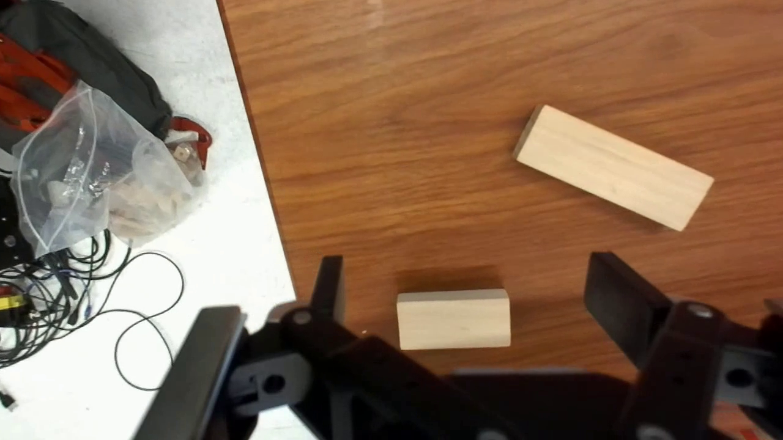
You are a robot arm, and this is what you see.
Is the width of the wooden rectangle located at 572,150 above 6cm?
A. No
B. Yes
A
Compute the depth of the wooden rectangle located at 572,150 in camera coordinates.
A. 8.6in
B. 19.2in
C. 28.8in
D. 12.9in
A
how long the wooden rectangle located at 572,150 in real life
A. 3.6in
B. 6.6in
A
